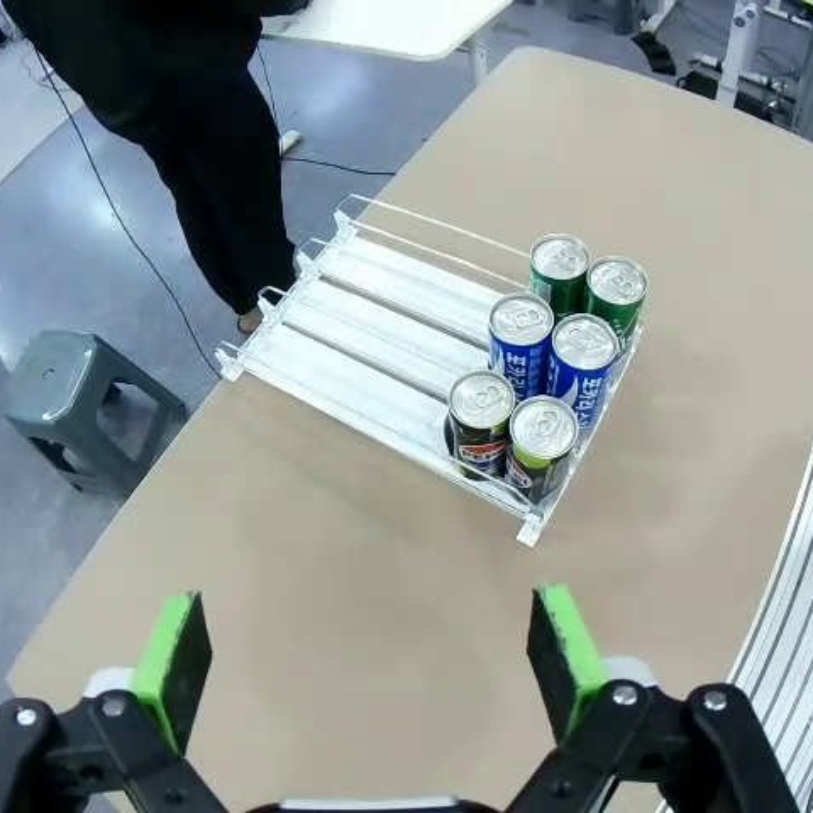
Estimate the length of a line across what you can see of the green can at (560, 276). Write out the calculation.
True size ≈ 4.6 cm
Endpoints: (530, 276), (585, 276)
Size in the image = 585 − 530 = 55 px
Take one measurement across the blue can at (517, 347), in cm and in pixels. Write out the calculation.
True size ≈ 4.6 cm
Endpoints: (490, 347), (547, 347)
Size in the image = 547 − 490 = 57 px
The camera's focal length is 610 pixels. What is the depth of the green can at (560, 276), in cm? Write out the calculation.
Depth = focal length × true size ÷ size in the image = 610 × 4.6 ÷ 55 = 51.0 cm
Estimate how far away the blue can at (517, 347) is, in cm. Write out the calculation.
Depth = focal length × true size ÷ size in the image = 610 × 4.6 ÷ 57 = 49.2 cm
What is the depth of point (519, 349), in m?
0.462
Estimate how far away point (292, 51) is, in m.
2.644
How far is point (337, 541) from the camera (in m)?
0.558
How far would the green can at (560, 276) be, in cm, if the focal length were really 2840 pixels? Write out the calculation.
Depth = focal length × true size ÷ size in the image = 2840 × 4.6 ÷ 55 = 237.5 cm
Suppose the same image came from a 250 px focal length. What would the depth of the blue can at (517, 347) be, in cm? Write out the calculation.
Depth = focal length × true size ÷ size in the image = 250 × 4.6 ÷ 57 = 20.2 cm
